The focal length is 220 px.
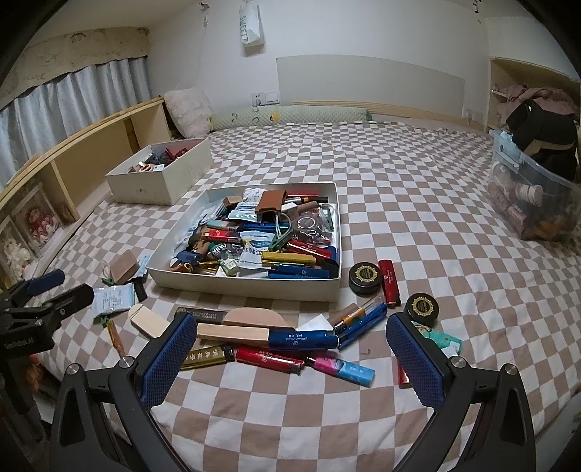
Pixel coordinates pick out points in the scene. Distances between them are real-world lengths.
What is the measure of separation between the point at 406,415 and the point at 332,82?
1403mm

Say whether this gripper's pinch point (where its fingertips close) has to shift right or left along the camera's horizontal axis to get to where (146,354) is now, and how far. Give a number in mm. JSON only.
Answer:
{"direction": "left", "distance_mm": 59}

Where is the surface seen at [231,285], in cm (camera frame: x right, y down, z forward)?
(-8.6, 5.0, 29.9)

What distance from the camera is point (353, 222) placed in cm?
42.4

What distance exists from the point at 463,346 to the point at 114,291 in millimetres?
559

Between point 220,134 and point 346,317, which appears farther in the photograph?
point 220,134

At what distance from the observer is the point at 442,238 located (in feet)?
1.182

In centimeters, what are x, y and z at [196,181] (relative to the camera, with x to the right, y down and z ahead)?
(-31.6, -22.3, 66.0)

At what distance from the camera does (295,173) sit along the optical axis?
610mm

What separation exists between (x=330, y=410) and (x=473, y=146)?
121.5cm

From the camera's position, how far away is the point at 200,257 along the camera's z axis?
31.2 cm

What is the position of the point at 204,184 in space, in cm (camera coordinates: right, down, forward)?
(-27.4, -20.1, 63.9)

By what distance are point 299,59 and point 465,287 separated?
1318mm

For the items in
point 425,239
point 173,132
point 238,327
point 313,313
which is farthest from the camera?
point 173,132

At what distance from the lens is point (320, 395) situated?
0.201 metres

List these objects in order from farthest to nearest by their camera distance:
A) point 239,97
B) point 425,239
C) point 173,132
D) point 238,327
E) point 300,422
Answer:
point 239,97
point 173,132
point 425,239
point 238,327
point 300,422

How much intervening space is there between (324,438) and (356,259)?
265 mm

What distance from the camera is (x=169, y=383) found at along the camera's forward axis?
71mm

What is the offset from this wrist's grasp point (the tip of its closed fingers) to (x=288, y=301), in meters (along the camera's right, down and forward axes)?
(-0.007, 0.036, 0.178)

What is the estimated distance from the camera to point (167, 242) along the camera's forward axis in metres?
0.380

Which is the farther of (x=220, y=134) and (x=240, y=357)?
(x=220, y=134)

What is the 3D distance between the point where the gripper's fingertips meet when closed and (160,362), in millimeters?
81

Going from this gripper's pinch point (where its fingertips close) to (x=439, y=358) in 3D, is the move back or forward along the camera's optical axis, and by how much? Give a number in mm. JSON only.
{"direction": "back", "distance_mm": 65}

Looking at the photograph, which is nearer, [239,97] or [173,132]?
[173,132]

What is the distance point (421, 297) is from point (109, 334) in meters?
0.477

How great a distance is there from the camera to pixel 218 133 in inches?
42.07

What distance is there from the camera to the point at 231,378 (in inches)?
8.73
